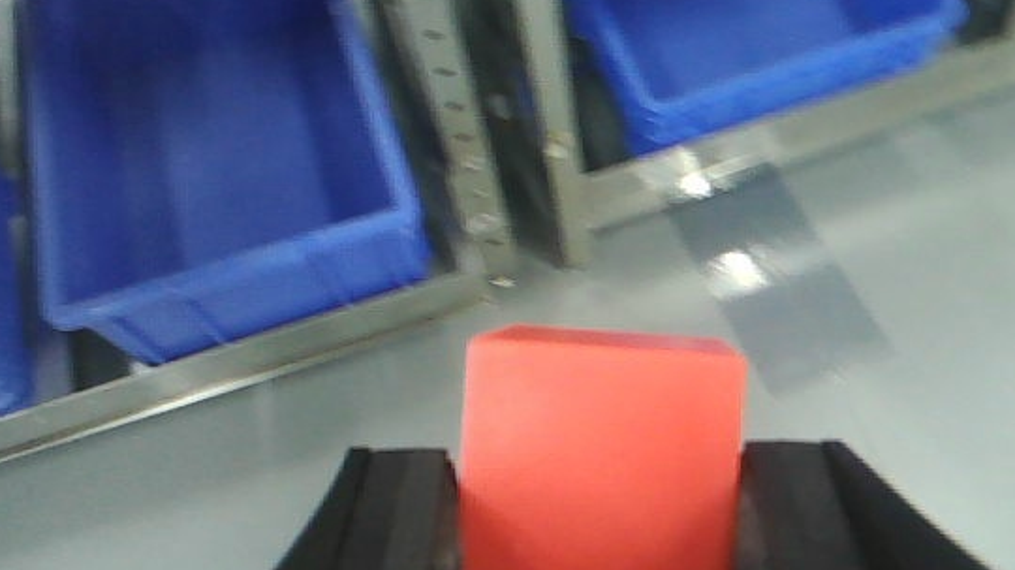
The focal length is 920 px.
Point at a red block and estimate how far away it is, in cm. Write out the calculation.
Pixel: (600, 452)
Edge pixels: (461, 470), (737, 490)
Size in pixels = sqrt((737 - 461)**2 + (490 - 470)**2) = 277 px
True size ~ 3.4 cm
Distance = focal length * true size / size in pixels = 920 * 3.4 / 277 = 11.3 cm
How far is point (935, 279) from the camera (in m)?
1.024
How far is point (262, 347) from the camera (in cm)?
119.2
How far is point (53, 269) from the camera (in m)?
1.062
